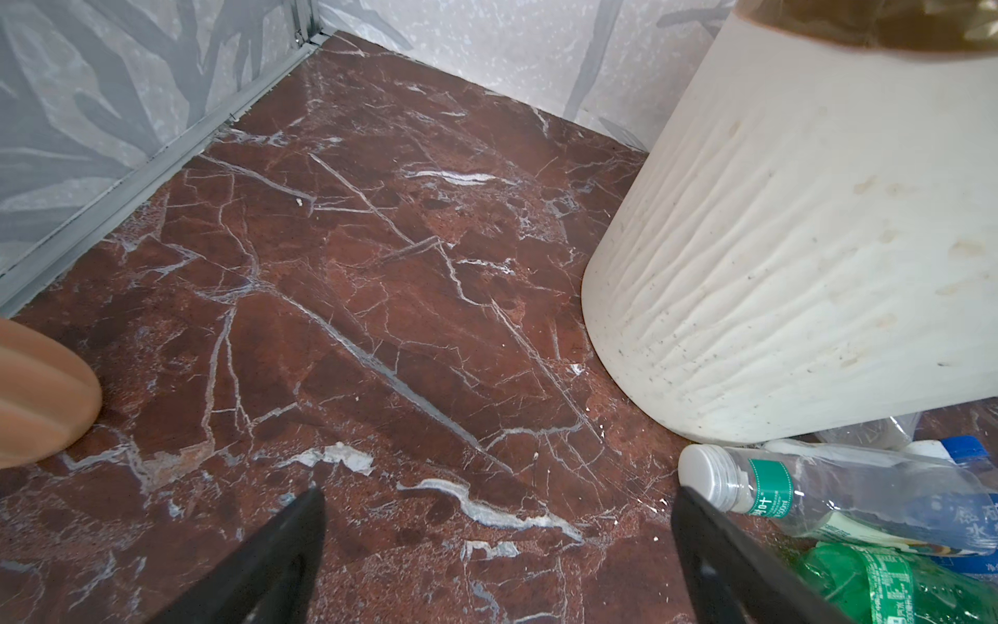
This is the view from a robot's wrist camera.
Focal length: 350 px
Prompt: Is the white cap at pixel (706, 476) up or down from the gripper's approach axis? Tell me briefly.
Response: You'd move down.

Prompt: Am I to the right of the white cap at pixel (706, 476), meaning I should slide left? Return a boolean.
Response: false

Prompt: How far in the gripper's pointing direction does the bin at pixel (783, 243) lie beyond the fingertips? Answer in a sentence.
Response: To be level with the bin at pixel (783, 243), the gripper must still advance 9.2 centimeters.

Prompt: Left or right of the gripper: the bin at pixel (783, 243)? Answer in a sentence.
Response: Horizontally, the bin at pixel (783, 243) is offset from the gripper to the right.

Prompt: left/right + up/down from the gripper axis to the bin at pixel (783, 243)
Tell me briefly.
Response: Go 13.2 centimeters right and 4.2 centimeters up.

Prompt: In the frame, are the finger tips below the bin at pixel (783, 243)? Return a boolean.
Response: True.

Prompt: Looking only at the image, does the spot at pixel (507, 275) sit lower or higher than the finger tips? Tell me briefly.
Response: In the image, the spot at pixel (507, 275) appears higher than the finger tips.

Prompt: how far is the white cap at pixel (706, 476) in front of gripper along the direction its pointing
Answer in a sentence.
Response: Only counting the approach direction, the white cap at pixel (706, 476) is forward of the fingertip plane by 10.3 centimeters.

